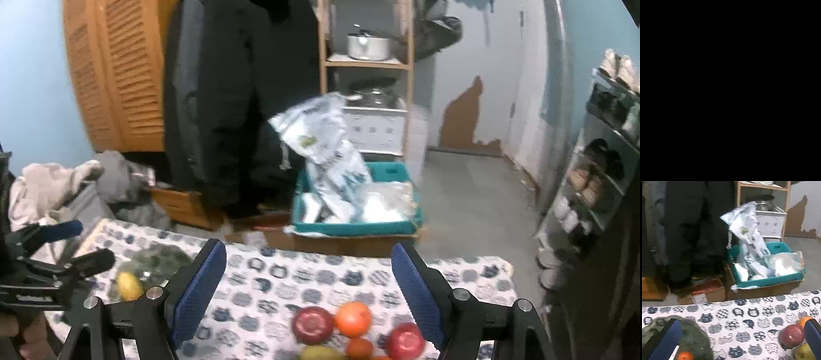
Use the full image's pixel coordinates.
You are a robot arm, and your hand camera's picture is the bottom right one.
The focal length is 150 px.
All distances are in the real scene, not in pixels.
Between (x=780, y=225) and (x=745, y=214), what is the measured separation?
11.41 inches

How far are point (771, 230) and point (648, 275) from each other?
2.351ft

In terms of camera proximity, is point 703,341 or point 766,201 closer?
point 703,341

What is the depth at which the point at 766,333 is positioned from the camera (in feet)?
1.324

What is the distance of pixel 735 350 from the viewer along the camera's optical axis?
34.9 cm

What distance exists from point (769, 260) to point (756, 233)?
15.5cm

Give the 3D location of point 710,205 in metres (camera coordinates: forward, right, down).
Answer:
(0.566, -0.091, -0.267)

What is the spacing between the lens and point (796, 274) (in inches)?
25.51

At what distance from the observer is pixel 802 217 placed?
1.637m

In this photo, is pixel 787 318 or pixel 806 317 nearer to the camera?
pixel 806 317

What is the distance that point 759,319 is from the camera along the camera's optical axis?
0.441 m

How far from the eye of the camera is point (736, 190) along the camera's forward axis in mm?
715

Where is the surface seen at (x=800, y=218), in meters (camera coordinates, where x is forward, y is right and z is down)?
(1.637, 0.855, -0.673)

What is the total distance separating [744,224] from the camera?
586 mm

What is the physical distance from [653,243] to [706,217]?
25.4 centimetres

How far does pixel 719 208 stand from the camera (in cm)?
58.7

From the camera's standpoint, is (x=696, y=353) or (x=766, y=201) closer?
(x=696, y=353)
